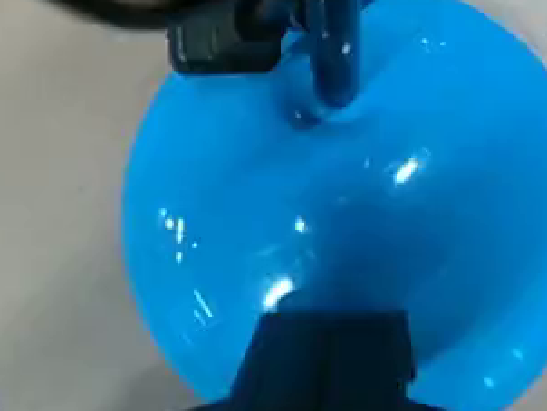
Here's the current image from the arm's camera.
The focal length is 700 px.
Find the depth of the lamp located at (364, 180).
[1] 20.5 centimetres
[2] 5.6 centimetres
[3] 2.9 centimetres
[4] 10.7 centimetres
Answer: [1] 20.5 centimetres
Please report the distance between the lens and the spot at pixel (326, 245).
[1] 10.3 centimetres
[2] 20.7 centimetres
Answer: [2] 20.7 centimetres
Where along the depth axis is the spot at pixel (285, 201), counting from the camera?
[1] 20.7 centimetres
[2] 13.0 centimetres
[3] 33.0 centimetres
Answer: [1] 20.7 centimetres
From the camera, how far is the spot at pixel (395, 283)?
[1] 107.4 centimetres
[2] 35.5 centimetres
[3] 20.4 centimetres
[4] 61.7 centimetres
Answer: [3] 20.4 centimetres
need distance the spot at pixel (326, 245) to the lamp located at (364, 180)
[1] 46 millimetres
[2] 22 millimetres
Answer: [2] 22 millimetres
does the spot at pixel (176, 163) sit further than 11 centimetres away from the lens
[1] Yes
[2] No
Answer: [1] Yes
